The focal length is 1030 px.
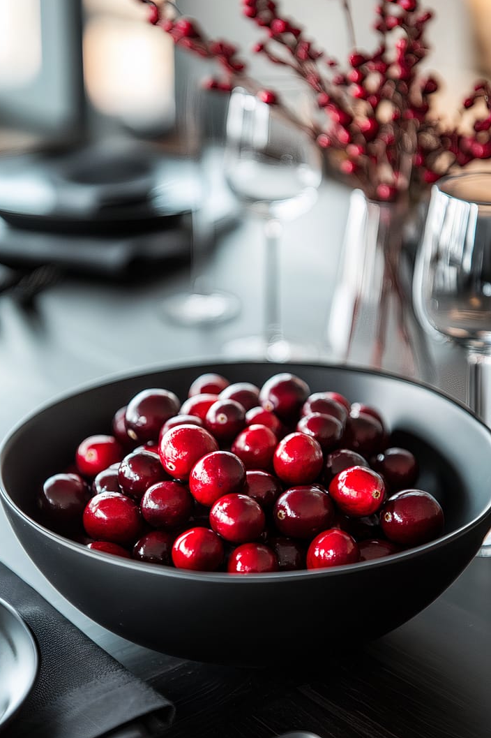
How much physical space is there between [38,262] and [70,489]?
633 millimetres

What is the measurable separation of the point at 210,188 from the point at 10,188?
0.26m

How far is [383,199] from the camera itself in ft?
2.83

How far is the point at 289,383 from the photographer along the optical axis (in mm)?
708

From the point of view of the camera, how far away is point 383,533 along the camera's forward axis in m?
0.61

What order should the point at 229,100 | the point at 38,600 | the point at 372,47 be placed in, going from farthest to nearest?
the point at 372,47 > the point at 229,100 > the point at 38,600

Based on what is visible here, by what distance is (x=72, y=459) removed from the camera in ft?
2.34

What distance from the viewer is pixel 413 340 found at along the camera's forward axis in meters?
0.91

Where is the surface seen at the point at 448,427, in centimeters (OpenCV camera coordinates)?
(14, 4, 70)

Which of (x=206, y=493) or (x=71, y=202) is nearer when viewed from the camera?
(x=206, y=493)

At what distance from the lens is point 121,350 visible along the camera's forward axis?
1.05 m

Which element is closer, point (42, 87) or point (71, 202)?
point (71, 202)

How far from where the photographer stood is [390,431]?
736 mm

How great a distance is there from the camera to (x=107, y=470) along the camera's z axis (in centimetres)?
64

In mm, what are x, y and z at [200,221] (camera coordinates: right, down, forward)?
(-50, -165, 1158)

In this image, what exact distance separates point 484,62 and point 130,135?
1.29 metres

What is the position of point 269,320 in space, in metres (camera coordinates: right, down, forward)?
(0.03, -0.05, 1.08)

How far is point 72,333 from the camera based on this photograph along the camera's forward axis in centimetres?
108

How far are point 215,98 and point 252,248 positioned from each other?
10.3 inches

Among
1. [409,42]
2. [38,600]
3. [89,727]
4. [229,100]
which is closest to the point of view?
[89,727]

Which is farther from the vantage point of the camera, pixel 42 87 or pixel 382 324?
pixel 42 87

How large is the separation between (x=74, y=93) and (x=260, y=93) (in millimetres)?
2241

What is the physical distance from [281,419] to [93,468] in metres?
0.13
